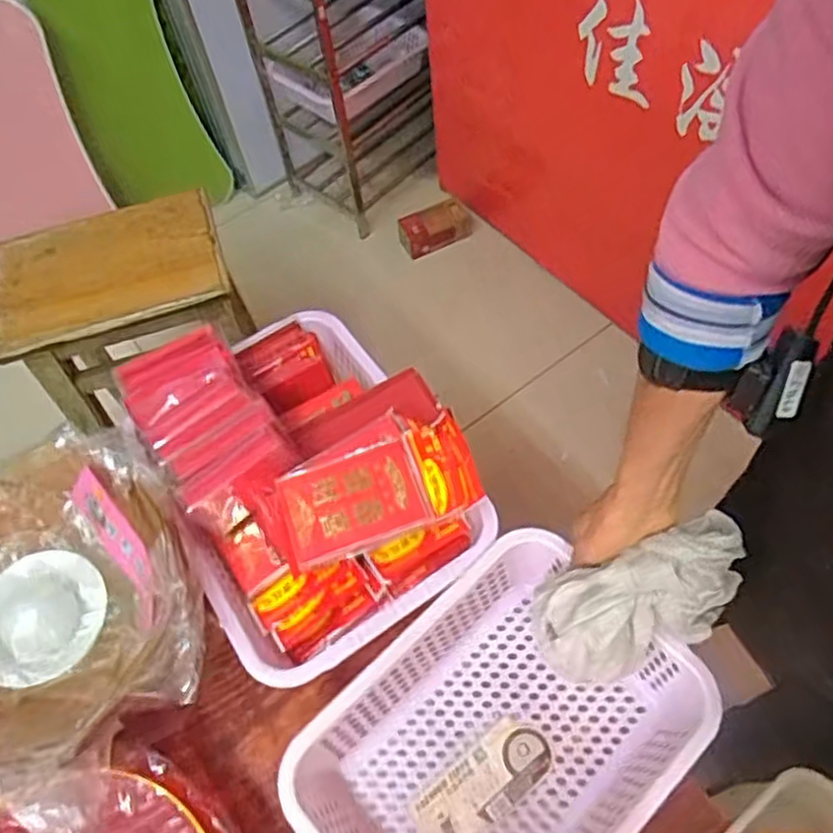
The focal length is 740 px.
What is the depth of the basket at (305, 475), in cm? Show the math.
Edge pixels: (187, 334), (334, 666)
Real size ≈ 34.2 cm
Apparent size = √((334 − 187)² + (666 − 334)²) = 363 px
Distance = focal length × real size / apparent size = 740 × 34.2 / 363 = 69.7 cm
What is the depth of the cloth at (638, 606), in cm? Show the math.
Edge pixels: (536, 641), (745, 557)
Real size ≈ 17.6 cm
Apparent size = √((745 − 536)² + (641 − 557)²) = 225 px
Distance = focal length × real size / apparent size = 740 × 17.6 / 225 = 57.9 cm
